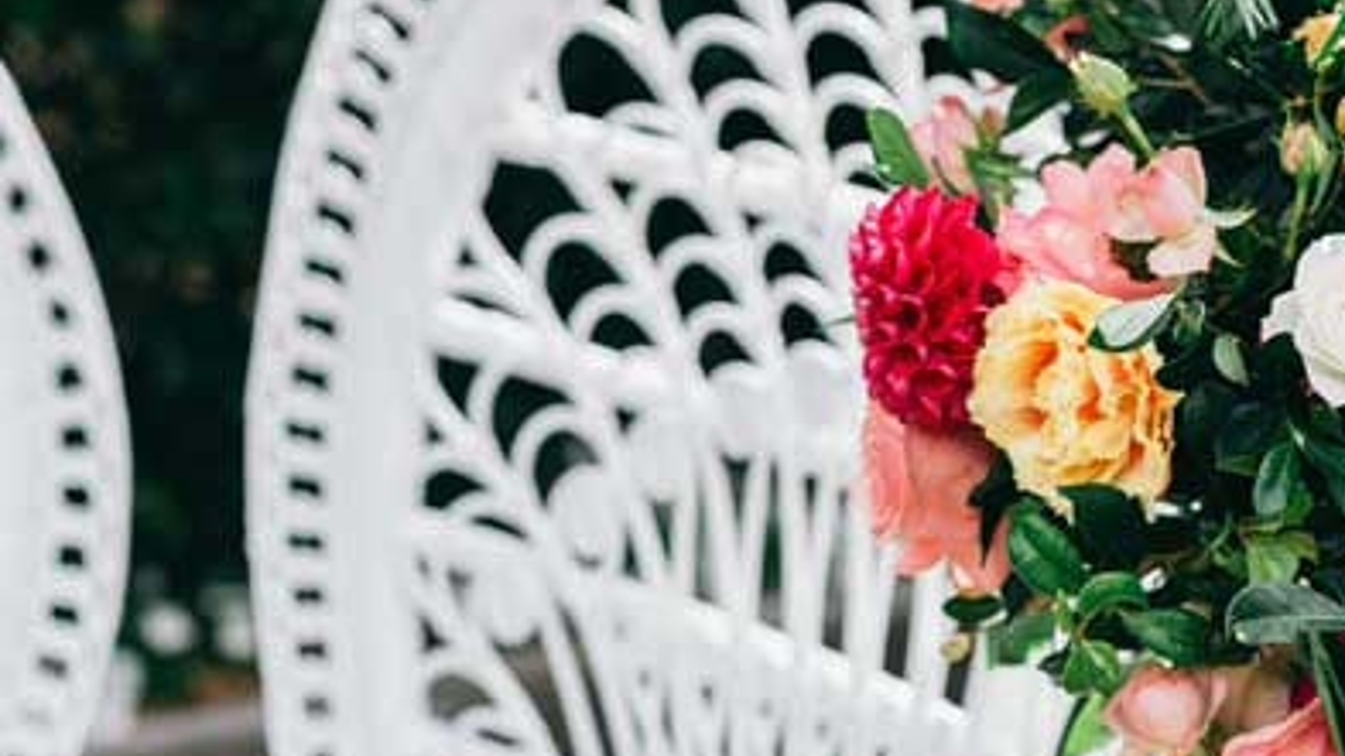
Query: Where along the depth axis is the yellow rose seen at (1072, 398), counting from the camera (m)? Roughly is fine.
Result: 1.7m
